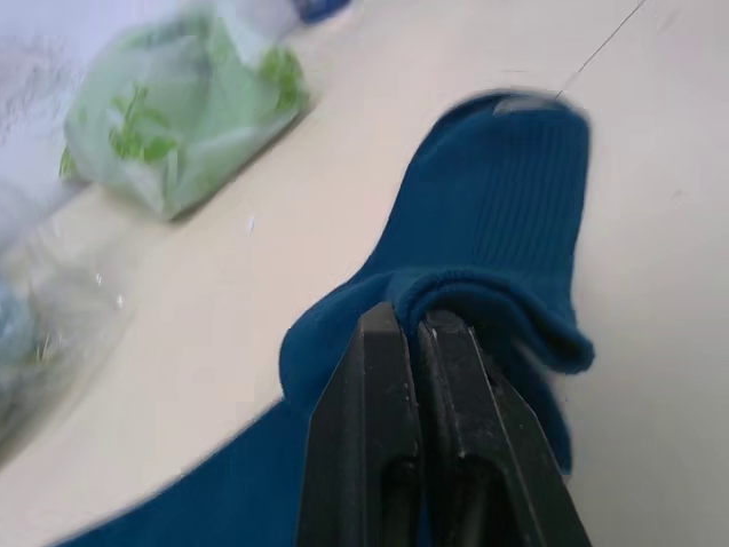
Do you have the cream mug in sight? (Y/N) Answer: N.
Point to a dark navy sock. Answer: (502,216)
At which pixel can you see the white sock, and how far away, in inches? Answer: I can't spot any white sock.
